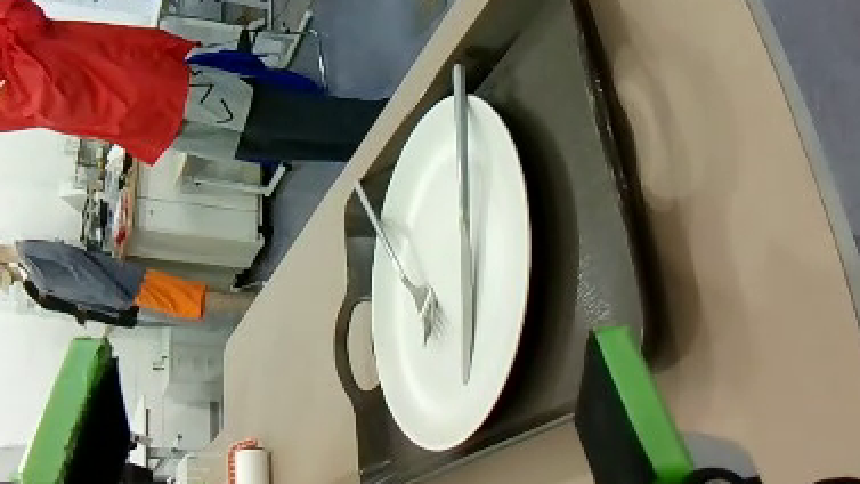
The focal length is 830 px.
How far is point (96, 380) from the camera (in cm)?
12.2
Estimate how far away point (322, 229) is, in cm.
94.3
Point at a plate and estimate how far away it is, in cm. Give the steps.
Location: (445, 259)
Edge pixels: (451, 101), (451, 446)
Apparent size = 446 - 101 = 345 px
Actual size ~ 25.0 cm
Distance = focal length * actual size / apparent size = 830 * 25.0 / 345 = 60.1 cm
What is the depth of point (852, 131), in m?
1.222
